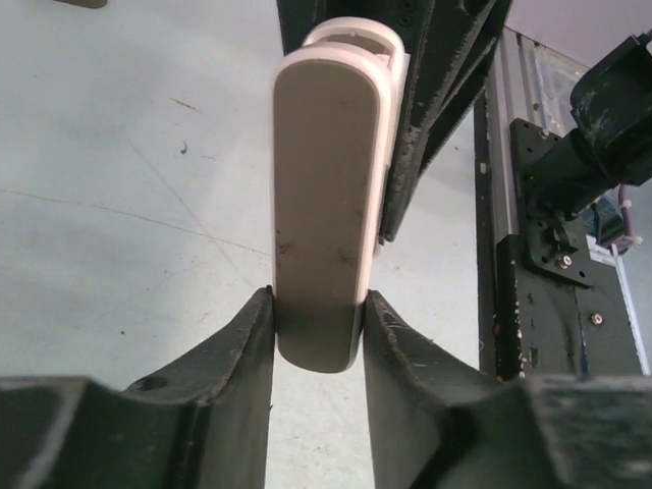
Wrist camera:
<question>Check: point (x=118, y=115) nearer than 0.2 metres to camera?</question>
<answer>no</answer>
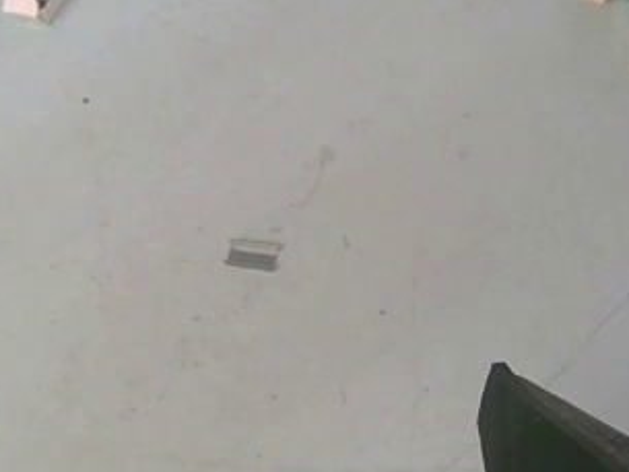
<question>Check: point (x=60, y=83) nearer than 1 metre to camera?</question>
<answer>yes</answer>
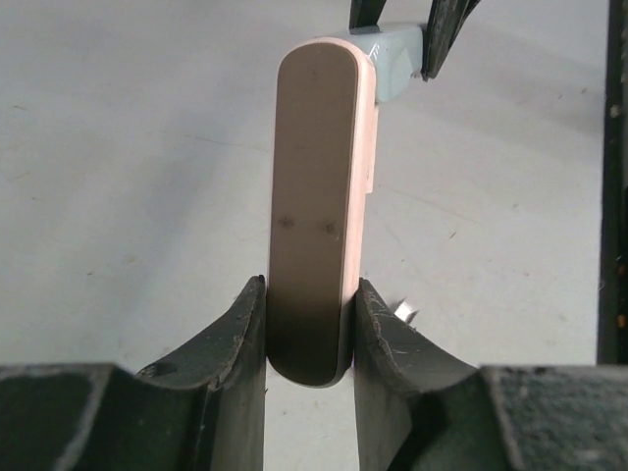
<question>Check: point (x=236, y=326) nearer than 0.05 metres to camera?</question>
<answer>no</answer>
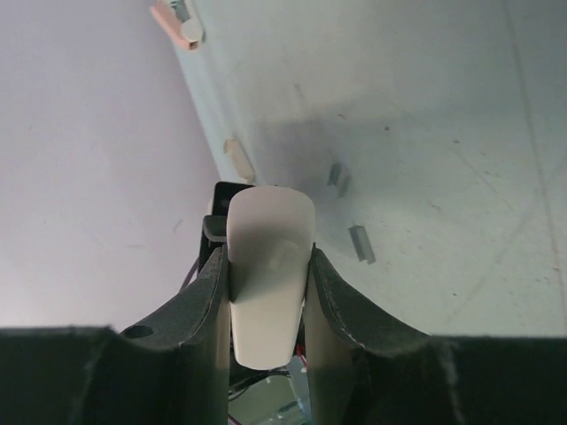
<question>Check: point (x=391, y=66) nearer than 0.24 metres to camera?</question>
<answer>yes</answer>
